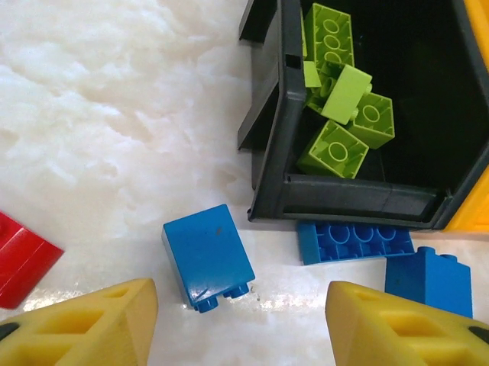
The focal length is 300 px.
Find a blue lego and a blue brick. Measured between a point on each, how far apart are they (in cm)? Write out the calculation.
Blue lego: at (206, 252), depth: about 13.6 cm
Blue brick: at (323, 242), depth: about 17.1 cm
Offset across the image: about 6.3 cm
Depth offset = 17.1 - 13.6 = 3.5 cm
Total distance = sqrt(offset across the image^2 + depth offset^2) = sqrt(6.3^2 + 3.5^2) = 7.2 cm
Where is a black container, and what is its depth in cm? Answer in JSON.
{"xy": [416, 45], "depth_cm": 19.8}
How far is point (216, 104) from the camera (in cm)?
20.2
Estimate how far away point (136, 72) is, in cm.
19.3
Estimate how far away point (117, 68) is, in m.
0.191
